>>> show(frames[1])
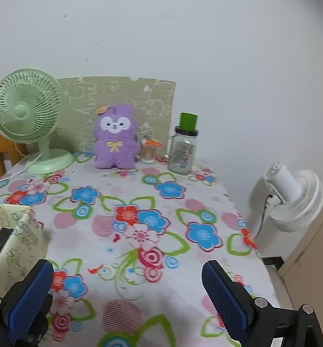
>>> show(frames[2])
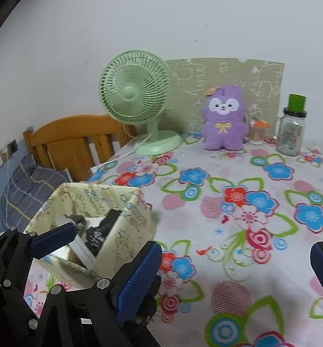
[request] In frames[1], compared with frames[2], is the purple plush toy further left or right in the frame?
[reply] left
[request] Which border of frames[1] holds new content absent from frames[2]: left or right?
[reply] right
